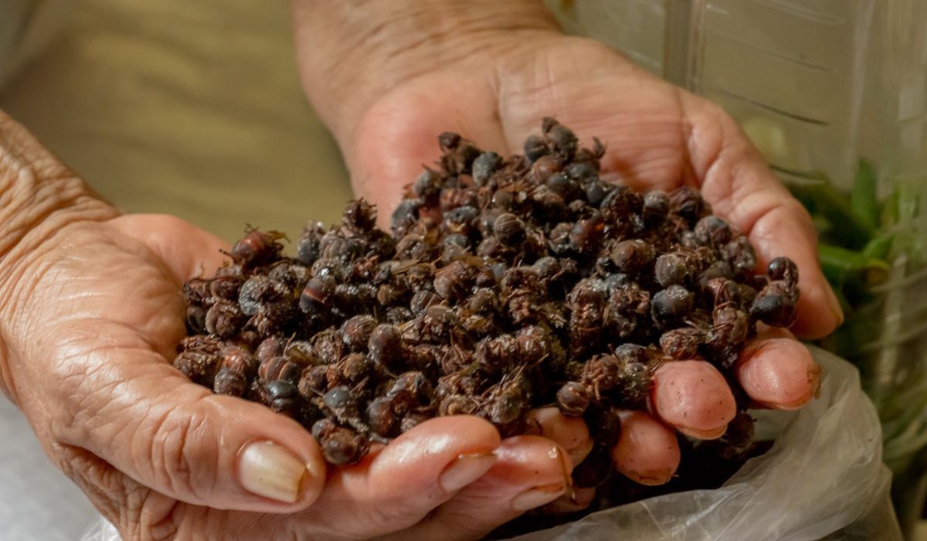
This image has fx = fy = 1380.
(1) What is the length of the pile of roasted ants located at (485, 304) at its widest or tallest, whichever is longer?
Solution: 5.8 in.
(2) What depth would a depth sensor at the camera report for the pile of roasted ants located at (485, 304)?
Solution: 12.5 in.
